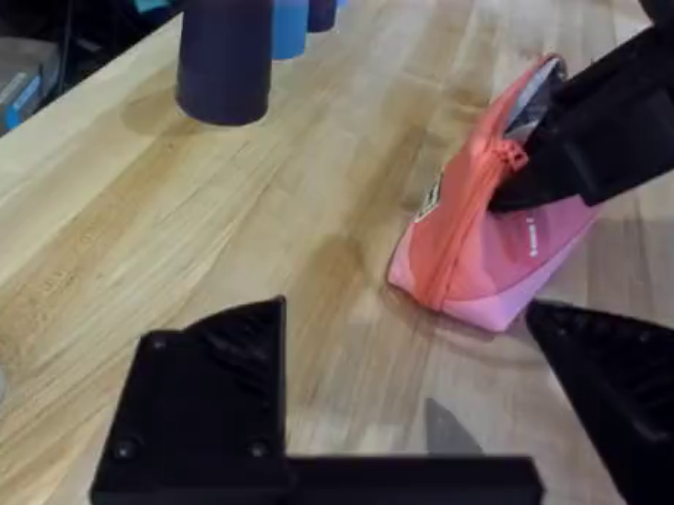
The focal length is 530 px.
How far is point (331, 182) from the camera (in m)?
0.392
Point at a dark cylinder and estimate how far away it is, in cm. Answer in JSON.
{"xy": [225, 50], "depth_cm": 38.0}
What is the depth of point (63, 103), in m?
0.405
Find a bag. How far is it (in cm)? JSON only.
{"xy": [475, 261], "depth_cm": 28.3}
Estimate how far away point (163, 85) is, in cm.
44.2
